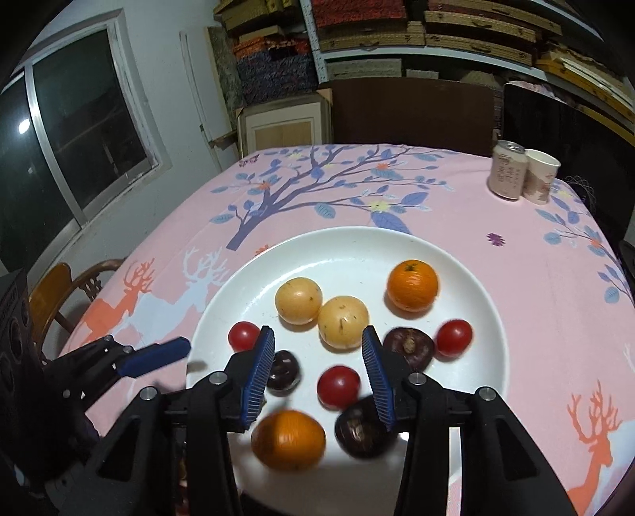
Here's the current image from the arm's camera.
in the picture how much farther away the surface at column 384, row 72 is than the surface at column 518, row 318
Roughly is fine.

roughly 71 centimeters

Report the depth value at the surface at column 191, row 106. Roughly is fine.

roughly 105 centimeters

How far into the scene is the surface at column 482, row 319, counting from the camera? Roughly is fine.

roughly 16 centimeters

